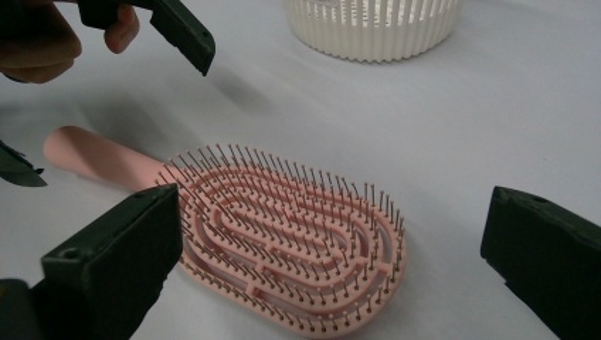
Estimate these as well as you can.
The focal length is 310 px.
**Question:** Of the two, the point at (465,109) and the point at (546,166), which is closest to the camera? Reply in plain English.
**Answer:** That would be the point at (546,166).

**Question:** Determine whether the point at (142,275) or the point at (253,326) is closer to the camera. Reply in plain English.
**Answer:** The nearer one is the point at (142,275).

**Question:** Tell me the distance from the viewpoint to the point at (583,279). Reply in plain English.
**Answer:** The camera is 6.3 cm from the point at (583,279).

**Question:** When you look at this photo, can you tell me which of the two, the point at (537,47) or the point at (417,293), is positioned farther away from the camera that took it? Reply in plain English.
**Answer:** My answer is the point at (537,47).

